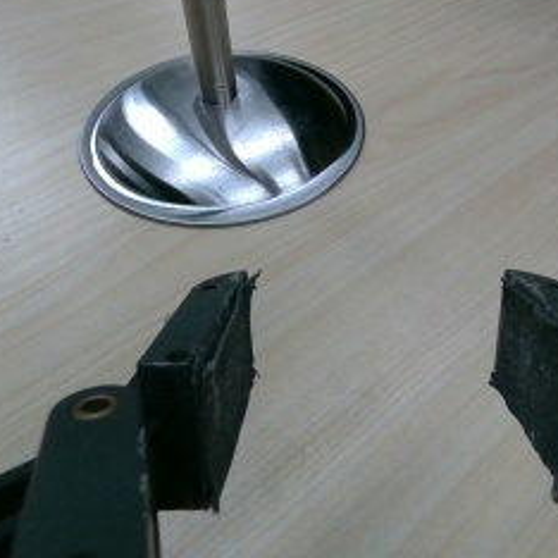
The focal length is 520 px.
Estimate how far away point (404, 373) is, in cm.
18.3
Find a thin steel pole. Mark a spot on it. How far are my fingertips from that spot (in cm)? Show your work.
Where the fingertips would meet: at (380, 306), depth ≈ 11.4 cm
Thin steel pole: at (203, 34), depth ≈ 22.6 cm
Ahead = object depth - fingertip depth = 22.6 - 11.4 = 11.2 cm
Right of the fingertips ≈ -6.8 cm
Down from the fingertips ≈ -11.2 cm
Straight-line distance = √(ahead² + right² + down²) = √(11.2² + (-6.8)² + (-11.2)²) = 17.2 cm
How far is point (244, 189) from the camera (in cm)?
23.4
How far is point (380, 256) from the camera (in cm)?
21.7
